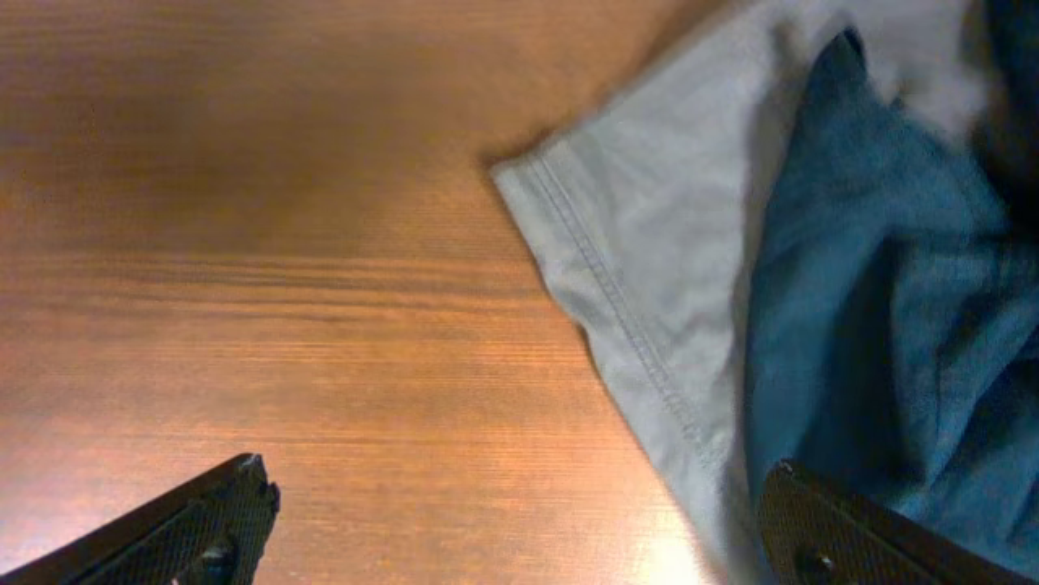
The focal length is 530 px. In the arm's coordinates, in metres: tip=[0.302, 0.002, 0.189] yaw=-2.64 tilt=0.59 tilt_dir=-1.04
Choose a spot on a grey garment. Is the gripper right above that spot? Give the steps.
Grey garment: pixel (637, 195)
Going straight down, the gripper lands at: (525, 413)
Error right in the picture ≈ 0.064 m
Error up in the picture ≈ 0.121 m
Picture right, in the arm's axes = (cos(yaw), sin(yaw)) = (cos(-2.64), sin(-2.64)) = (-0.877, -0.481)
Picture up, in the arm's axes = (-sin(yaw), cos(yaw)) = (0.481, -0.877)
Move = error right * picture right + error up * picture up = 0.064 * (-0.877, -0.481) + 0.121 * (0.481, -0.877) = (0.002, -0.137) m
Target = tip + move = (0.302, 0.002) + (0.002, -0.137) = (0.304, -0.135) m
Length of the move = sqrt(0.002^2 + (-0.137)^2) = 0.137 m
Lined up (within 0.02 m)? 0.137 >= 0.02, so no
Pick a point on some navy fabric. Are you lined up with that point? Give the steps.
Navy fabric: pixel (893, 333)
Going straight down, the gripper lands at: (525, 413)
Error right in the picture ≈ 0.177 m
Error up in the picture ≈ 0.040 m
Picture right, in the arm's axes = (cos(yaw), sin(yaw)) = (cos(-2.64), sin(-2.64)) = (-0.877, -0.481)
Picture up, in the arm's axes = (-sin(yaw), cos(yaw)) = (0.481, -0.877)
Move = error right * picture right + error up * picture up = 0.177 * (-0.877, -0.481) + 0.040 * (0.481, -0.877) = (-0.136, -0.120) m
Target = tip + move = (0.302, 0.002) + (-0.136, -0.120) = (0.166, -0.118) m
Length of the move = sqrt((-0.136)^2 + (-0.120)^2) = 0.181 m
Lined up (within 0.02 m)? 0.181 >= 0.02, so no
